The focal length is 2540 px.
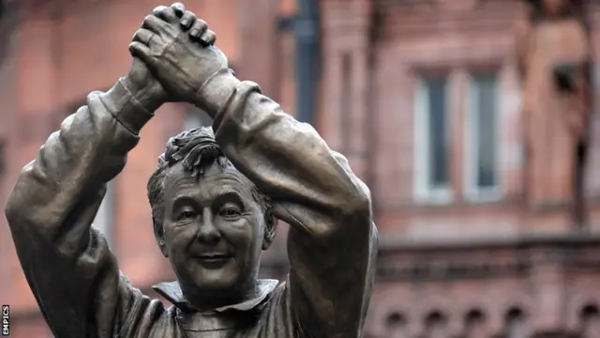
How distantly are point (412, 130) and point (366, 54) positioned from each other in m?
1.11

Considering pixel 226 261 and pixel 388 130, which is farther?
pixel 388 130

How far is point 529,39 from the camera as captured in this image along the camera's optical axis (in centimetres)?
2973

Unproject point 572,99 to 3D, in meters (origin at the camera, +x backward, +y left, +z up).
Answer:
(-29.81, -3.20, 0.81)

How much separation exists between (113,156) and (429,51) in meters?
25.2

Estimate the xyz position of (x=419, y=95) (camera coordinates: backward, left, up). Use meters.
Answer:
(-30.92, -1.45, 0.90)

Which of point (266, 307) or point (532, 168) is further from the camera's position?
point (532, 168)

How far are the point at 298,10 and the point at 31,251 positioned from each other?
26304mm

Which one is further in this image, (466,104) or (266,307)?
(466,104)

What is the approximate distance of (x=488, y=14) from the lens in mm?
30625

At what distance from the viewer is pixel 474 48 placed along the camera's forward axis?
30.5 metres

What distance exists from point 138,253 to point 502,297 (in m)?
5.36

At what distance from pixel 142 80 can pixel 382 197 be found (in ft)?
82.7

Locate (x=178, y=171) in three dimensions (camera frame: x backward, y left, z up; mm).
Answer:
(-5848, 279, -5)

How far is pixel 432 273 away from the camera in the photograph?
30172 mm

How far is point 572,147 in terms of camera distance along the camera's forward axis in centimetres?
2964

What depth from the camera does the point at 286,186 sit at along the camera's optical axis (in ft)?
18.4

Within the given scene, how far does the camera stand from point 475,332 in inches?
1182

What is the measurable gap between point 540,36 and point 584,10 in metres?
0.76

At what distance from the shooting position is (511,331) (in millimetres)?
29750

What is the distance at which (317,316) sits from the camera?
18.9 feet
